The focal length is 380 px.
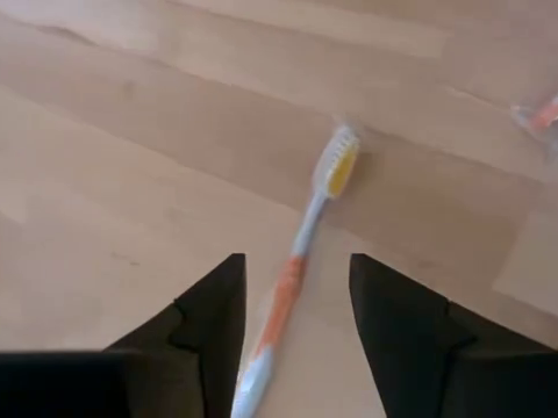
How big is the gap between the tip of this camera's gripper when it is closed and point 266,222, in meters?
0.09

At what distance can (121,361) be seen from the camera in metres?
0.03

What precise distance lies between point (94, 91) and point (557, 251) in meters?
0.26

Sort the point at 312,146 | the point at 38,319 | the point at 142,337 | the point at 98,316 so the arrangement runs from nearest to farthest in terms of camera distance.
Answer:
the point at 142,337
the point at 312,146
the point at 98,316
the point at 38,319

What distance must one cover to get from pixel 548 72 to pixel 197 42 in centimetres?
16.0

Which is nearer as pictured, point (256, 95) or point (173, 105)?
point (256, 95)

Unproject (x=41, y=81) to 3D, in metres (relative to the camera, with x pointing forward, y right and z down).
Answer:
(0.251, -0.163, -0.088)

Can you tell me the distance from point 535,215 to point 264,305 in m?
0.13

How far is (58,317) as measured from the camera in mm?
277

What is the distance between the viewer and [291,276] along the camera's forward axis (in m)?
0.19

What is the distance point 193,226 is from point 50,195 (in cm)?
12.5

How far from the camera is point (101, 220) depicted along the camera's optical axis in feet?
0.81

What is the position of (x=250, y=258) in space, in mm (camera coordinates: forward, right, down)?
(204, -16, 27)

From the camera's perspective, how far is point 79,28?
23.1 cm

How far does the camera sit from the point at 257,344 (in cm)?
20.8

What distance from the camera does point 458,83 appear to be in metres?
0.15

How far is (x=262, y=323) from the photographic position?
207 millimetres

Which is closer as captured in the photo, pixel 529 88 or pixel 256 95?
pixel 529 88

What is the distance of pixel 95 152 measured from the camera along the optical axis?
0.24 meters

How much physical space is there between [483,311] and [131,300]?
0.20 m

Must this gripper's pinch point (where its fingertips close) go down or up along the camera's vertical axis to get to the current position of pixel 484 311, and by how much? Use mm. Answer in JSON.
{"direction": "down", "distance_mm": 26}

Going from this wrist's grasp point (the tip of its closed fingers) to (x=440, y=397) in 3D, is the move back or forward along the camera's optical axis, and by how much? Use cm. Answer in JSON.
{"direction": "back", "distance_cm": 4.5}

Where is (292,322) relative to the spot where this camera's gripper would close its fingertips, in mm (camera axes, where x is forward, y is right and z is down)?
(89, 0, 42)

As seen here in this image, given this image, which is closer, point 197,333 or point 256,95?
point 197,333

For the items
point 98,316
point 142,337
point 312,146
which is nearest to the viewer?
point 142,337

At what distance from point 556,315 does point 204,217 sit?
0.17 m

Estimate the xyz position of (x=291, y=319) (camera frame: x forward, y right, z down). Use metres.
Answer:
(0.199, 0.006, 0.058)
